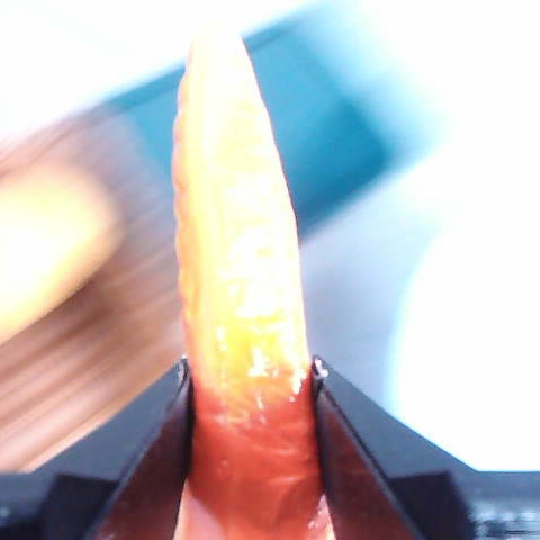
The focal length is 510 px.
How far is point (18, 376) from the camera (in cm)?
27.8
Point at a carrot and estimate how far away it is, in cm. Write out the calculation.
Location: (239, 280)
Edge pixels: (180, 293), (301, 281)
Size in pixels = √((301 - 180)² + (293 - 281)²) = 122 px
Physical size ≈ 2.8 cm
Depth = focal length · physical size / size in pixels = 510 · 2.8 / 122 = 11.7 cm
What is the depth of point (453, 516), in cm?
5.8
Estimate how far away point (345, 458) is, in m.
0.096
